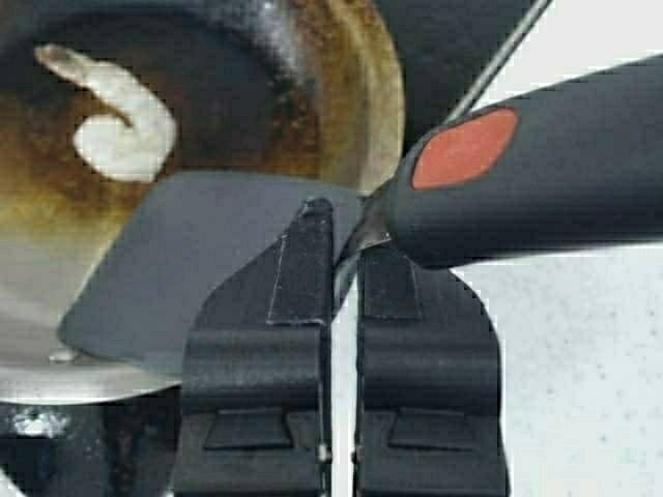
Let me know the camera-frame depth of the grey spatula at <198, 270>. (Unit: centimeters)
21.4 cm
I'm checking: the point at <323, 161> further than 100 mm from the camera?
Yes
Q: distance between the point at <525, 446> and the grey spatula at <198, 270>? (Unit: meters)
0.124 m
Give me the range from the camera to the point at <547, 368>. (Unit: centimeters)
23.2 cm
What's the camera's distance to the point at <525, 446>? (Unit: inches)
8.9 in
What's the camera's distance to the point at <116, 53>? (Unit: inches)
11.0 in
